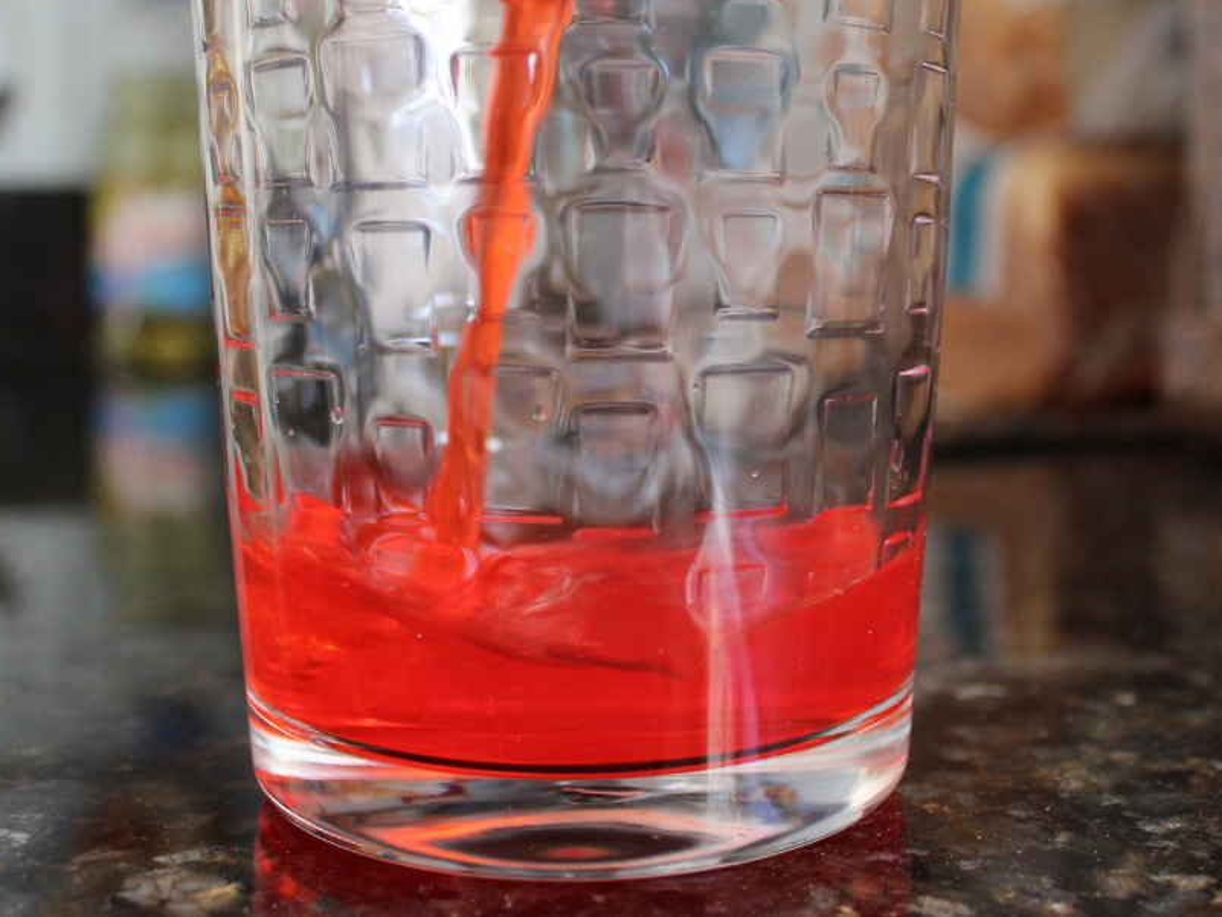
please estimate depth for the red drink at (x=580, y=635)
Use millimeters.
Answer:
approx. 251 mm
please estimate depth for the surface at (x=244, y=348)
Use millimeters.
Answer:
approx. 270 mm
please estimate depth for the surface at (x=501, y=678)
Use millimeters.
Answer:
approx. 248 mm
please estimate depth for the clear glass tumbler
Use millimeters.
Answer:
approx. 249 mm
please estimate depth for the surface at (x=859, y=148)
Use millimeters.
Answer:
approx. 261 mm
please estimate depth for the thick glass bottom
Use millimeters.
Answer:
approx. 245 mm
